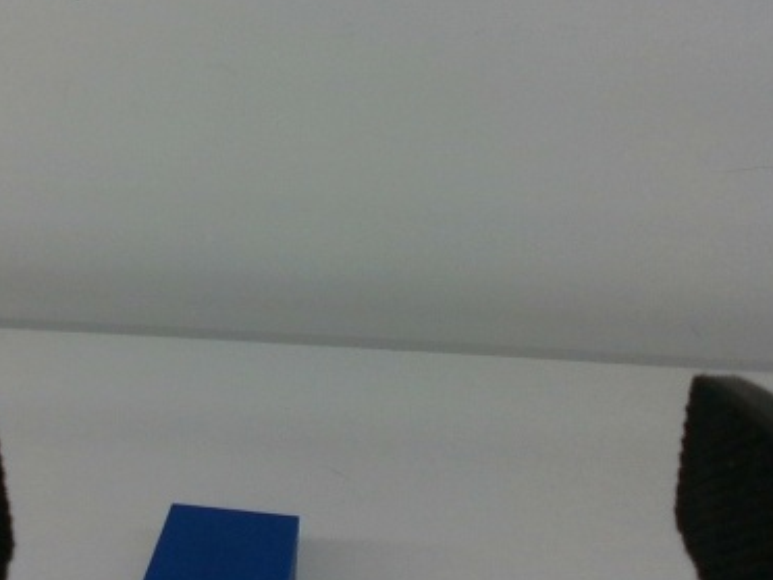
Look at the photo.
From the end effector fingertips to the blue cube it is 27.4 cm.
